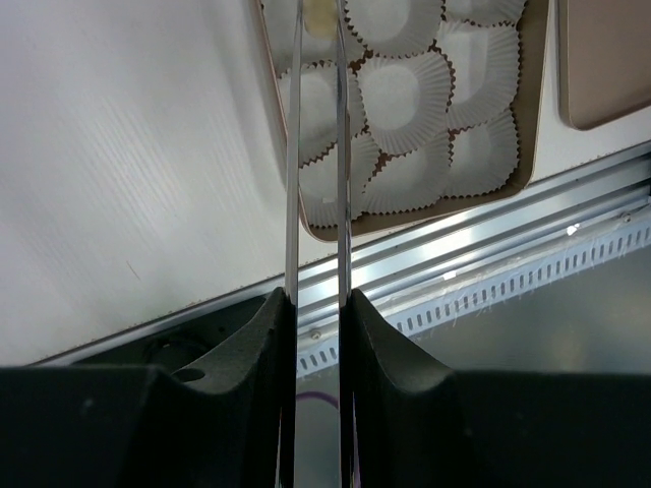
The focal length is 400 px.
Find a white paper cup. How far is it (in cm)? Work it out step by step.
Position in the image: (405, 92)
Opposite edges: (403, 59), (410, 149)
Size in pixels = sqrt((410 - 403)^2 + (149 - 59)^2) = 90 px
Real size: about 6.4 cm
Distance = focal length * real size / size in pixels = 400 * 6.4 / 90 = 28.4 cm
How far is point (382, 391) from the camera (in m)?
0.068
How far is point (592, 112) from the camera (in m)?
0.357
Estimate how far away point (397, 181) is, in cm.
32.1
